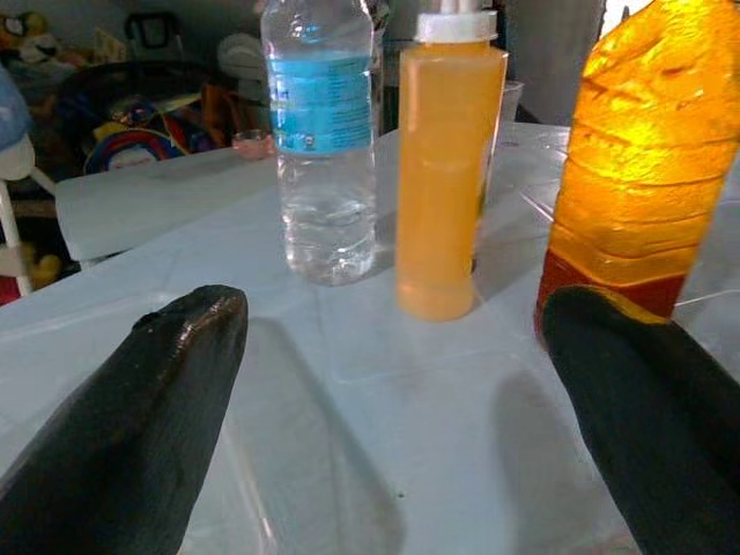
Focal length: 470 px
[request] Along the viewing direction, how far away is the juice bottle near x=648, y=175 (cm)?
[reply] 18.4 cm
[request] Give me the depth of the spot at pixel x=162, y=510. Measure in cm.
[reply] 6.4 cm
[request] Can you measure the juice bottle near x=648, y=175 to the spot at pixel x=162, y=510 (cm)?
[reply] 19.7 cm
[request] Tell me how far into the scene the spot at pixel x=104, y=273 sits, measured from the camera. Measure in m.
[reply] 0.337 m
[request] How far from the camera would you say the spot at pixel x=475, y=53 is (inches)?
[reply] 8.2 in
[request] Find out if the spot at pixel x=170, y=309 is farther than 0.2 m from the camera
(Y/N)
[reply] N
